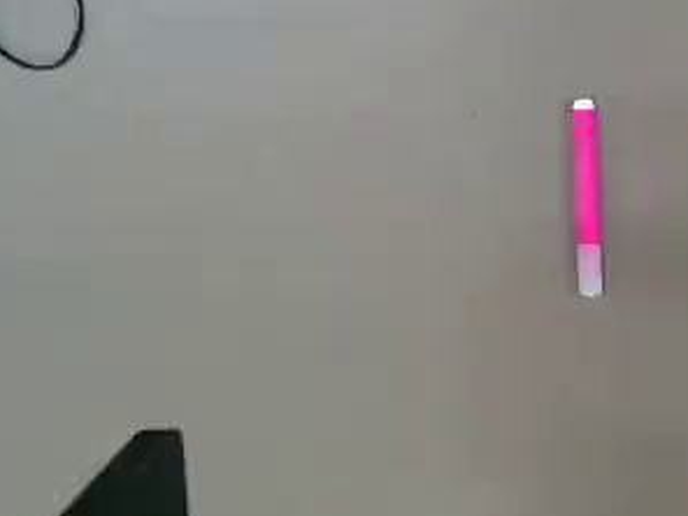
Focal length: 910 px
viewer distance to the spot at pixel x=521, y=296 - 618 millimetres
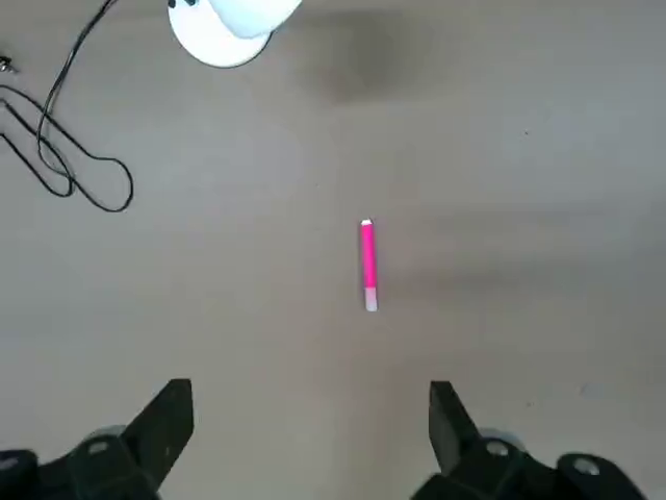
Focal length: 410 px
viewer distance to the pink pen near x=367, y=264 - 584 millimetres
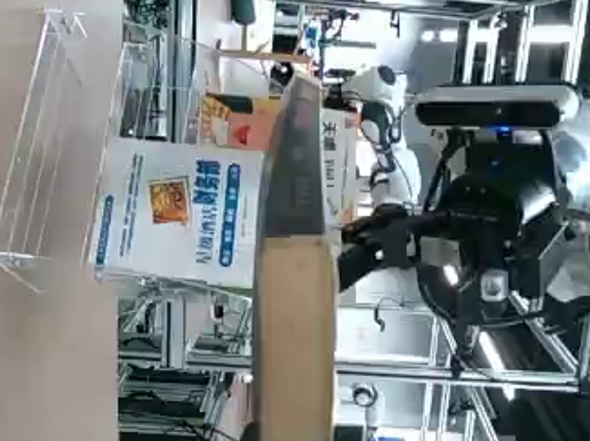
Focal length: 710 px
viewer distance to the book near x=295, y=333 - 117 millimetres
